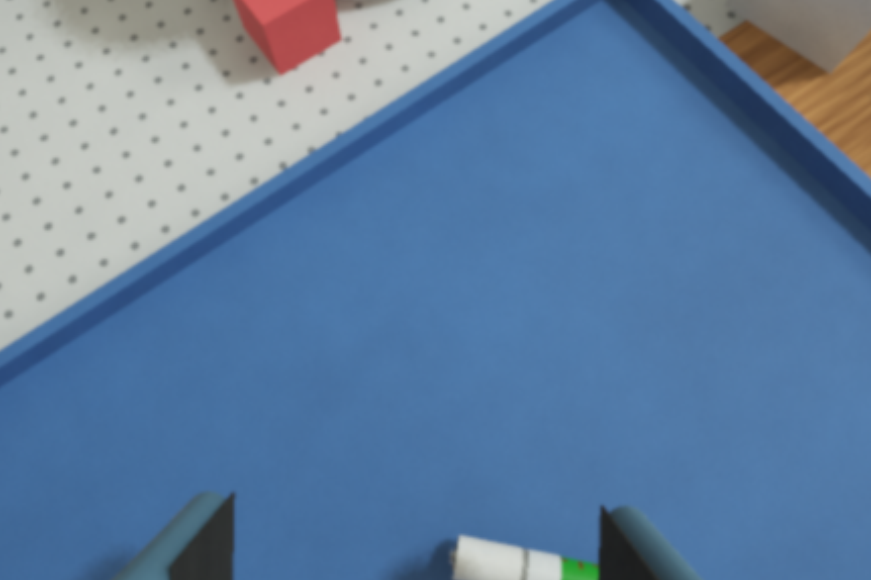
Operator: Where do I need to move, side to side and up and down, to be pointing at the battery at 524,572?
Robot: 1.0 in right, then 0.8 in down.
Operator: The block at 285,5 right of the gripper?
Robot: Nope.
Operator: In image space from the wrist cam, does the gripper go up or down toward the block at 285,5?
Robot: Up.
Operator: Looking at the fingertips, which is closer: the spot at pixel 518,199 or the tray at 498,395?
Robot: The tray at 498,395.
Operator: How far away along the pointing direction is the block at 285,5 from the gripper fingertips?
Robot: 3.3 in.
